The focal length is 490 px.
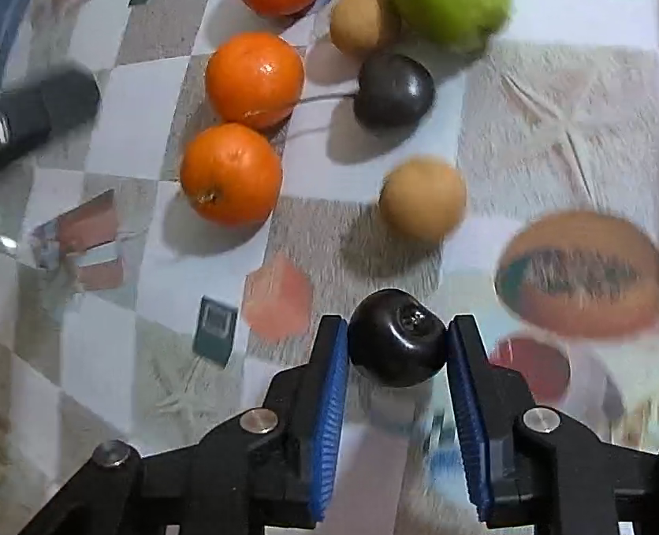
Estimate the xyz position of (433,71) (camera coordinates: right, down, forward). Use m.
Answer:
(0.034, -0.066, 0.151)

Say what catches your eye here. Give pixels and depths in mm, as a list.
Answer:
- glossy dark plum (396, 347): 117 mm

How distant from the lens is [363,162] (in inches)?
6.35

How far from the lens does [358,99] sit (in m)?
0.145

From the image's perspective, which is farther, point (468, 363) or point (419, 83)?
point (419, 83)

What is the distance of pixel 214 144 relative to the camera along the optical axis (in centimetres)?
15.1

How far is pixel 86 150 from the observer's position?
0.783ft

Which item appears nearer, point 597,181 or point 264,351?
point 597,181

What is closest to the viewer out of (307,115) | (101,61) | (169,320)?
(307,115)

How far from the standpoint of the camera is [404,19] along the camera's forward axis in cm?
13.6

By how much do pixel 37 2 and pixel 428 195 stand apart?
1.245ft

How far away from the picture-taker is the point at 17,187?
0.278 metres

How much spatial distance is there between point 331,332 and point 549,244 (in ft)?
0.229

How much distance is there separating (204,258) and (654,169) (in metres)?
0.165

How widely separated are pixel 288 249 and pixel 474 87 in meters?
0.085

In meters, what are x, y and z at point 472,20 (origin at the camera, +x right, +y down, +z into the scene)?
(0.040, -0.070, 0.120)

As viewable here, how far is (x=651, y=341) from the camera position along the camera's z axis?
116 mm

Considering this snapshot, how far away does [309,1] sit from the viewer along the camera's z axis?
167 mm
